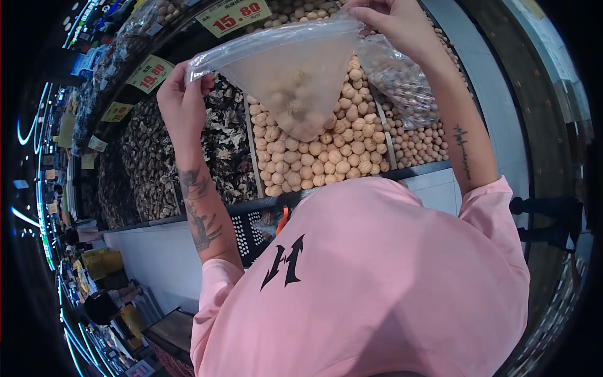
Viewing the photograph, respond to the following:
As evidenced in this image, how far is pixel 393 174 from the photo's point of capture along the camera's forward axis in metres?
0.512

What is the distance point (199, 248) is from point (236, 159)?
33.8 centimetres

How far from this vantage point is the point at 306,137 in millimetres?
474

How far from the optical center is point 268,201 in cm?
60.1

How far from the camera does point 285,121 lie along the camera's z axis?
43.0 centimetres

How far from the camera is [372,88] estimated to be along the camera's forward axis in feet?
1.568

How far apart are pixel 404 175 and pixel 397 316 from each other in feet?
1.493

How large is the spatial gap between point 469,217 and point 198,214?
0.420 m

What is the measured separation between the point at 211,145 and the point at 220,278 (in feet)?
1.463

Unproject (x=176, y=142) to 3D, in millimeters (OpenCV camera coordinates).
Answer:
(-167, -55, 202)

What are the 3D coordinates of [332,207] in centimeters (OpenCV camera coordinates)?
(4.4, 3.7, 32.5)

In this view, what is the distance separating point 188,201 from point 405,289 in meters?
0.306

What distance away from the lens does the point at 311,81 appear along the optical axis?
1.404 ft

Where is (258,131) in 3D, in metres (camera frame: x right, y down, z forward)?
(-0.142, -0.158, 0.541)

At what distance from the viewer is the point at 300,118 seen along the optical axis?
49.5 centimetres

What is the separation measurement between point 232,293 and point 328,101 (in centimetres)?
41.3

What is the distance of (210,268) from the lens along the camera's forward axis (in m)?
0.284

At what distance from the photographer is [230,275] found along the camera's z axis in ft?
0.859
